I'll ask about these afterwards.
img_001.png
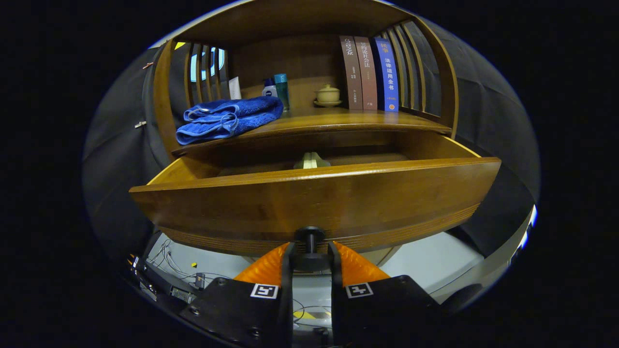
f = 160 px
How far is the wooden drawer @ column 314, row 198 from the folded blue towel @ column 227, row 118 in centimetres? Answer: 21.2cm
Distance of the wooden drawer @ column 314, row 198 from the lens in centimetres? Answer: 11.7cm
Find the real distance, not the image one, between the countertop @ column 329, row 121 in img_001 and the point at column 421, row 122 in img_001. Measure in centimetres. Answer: 17.4cm
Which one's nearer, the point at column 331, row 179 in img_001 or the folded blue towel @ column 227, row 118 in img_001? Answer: the point at column 331, row 179 in img_001
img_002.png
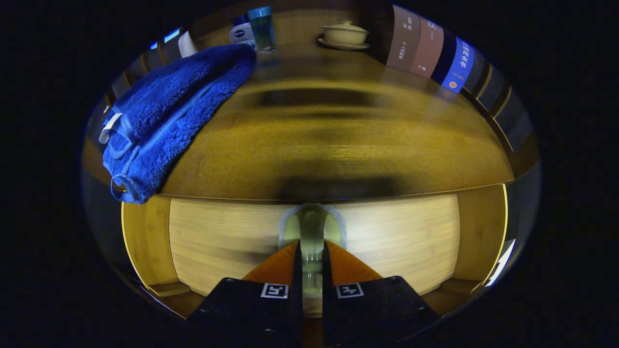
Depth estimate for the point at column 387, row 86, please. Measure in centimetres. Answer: 10.6cm
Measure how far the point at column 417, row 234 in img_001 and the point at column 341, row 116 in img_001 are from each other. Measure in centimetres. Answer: 24.3cm
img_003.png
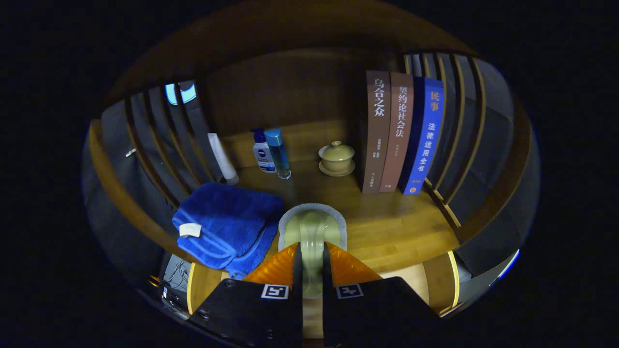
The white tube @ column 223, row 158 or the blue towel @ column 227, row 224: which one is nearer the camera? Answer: the blue towel
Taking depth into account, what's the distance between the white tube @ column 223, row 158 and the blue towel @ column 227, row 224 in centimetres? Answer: 21.0cm
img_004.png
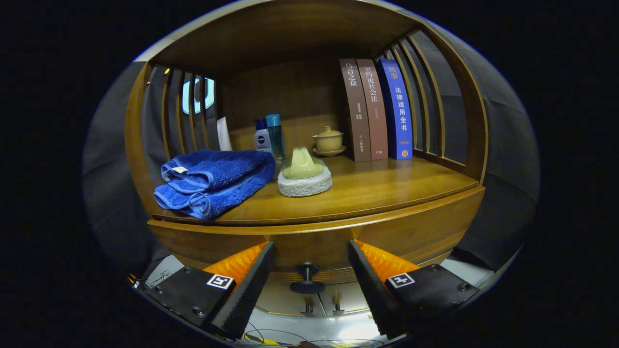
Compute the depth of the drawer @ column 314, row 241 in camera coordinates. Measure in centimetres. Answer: 13.2cm
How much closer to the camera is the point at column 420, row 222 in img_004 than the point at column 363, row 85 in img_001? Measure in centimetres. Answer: 17.6cm
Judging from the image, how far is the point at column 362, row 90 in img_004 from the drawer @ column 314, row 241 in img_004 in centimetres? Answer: 31.2cm
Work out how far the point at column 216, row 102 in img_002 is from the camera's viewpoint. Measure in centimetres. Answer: 9.5cm
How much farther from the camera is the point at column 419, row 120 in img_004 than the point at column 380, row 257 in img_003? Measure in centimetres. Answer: 8.1cm
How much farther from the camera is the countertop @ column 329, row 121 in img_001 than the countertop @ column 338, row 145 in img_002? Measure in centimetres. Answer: 14.5cm
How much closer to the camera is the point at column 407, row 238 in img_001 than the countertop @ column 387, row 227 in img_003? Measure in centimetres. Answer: 9.9cm
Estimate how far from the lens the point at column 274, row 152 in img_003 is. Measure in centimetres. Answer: 34.1cm
